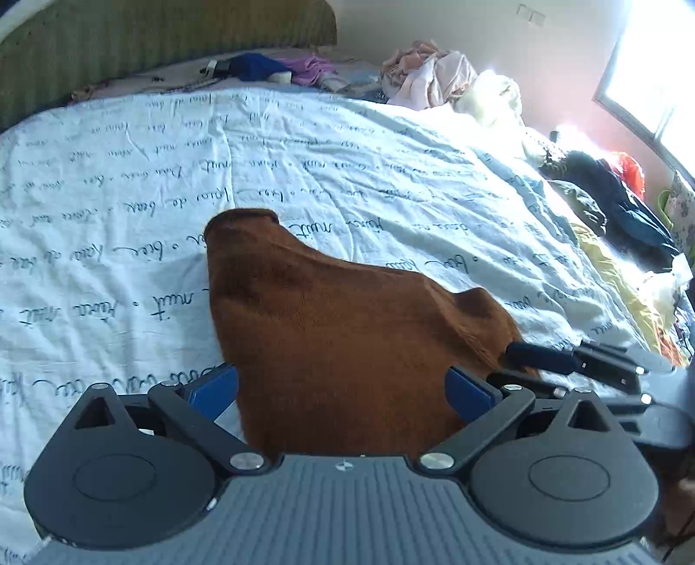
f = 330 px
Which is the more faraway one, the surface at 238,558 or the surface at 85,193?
the surface at 85,193
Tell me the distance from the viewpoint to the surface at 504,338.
around 237 mm
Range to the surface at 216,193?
around 316 mm
